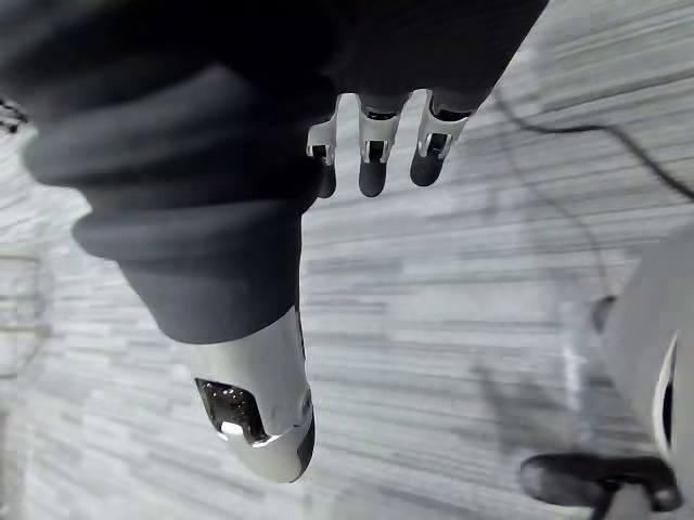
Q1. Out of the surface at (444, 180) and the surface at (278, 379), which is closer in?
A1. the surface at (278, 379)

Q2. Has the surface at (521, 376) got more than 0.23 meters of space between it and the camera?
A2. yes

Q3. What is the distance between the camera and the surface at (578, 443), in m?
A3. approximately 0.462 meters

